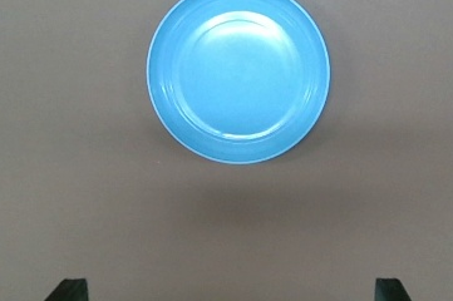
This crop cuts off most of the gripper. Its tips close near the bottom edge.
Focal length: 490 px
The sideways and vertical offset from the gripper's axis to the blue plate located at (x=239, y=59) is 17 mm left and 80 mm up.
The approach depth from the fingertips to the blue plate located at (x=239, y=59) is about 379 mm.
